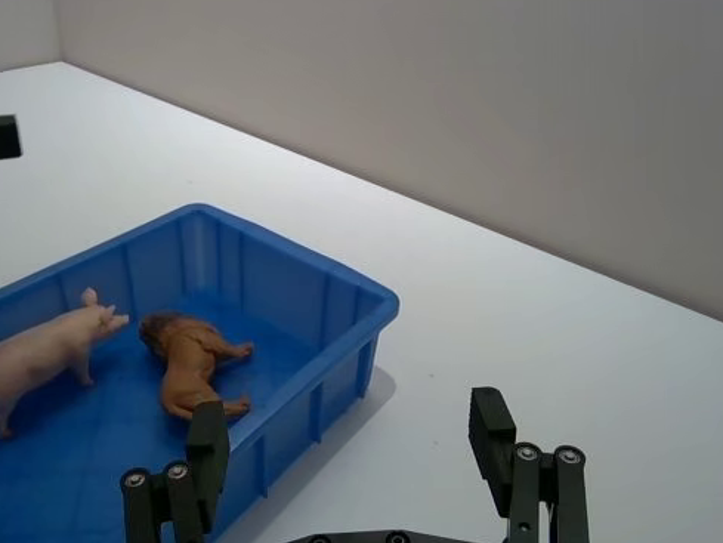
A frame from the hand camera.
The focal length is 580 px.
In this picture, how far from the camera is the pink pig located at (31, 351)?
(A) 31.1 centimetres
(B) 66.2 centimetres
A
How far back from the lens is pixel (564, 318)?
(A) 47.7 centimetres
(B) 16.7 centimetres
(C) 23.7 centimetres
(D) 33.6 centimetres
A
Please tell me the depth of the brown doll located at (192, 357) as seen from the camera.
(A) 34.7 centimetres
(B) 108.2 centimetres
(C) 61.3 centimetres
A
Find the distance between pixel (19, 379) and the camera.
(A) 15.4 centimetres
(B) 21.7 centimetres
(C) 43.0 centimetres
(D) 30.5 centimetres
D
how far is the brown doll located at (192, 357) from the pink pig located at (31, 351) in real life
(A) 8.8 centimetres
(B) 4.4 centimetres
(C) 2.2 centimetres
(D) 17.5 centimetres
A
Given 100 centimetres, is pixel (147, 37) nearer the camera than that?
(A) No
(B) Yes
B
